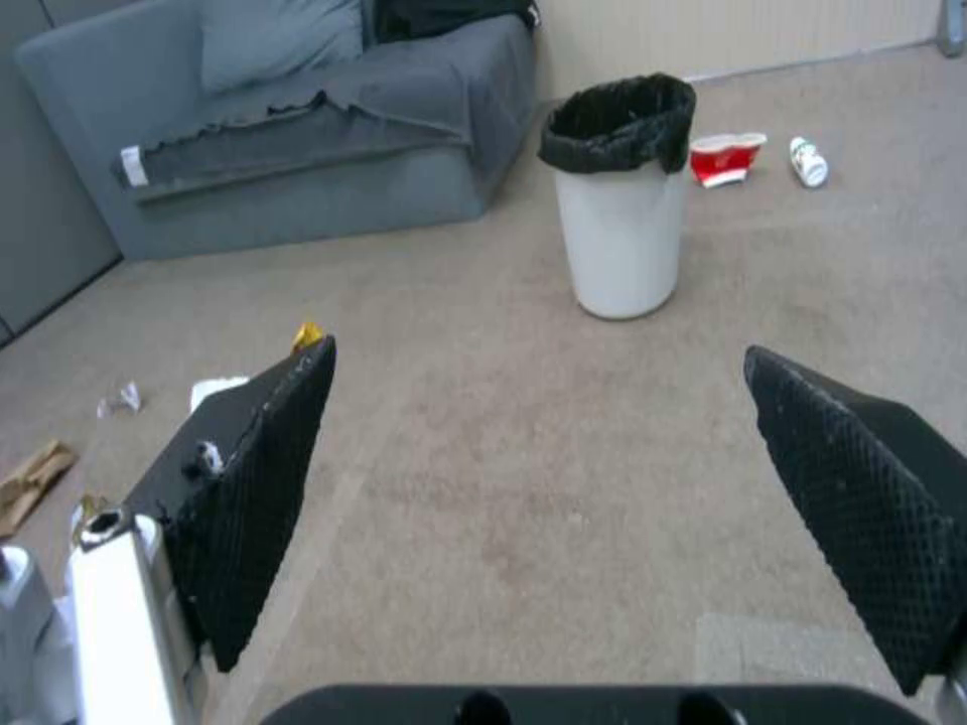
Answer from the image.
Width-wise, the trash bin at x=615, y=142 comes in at 210 mm.
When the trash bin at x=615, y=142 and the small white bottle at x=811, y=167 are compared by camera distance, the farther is the small white bottle.
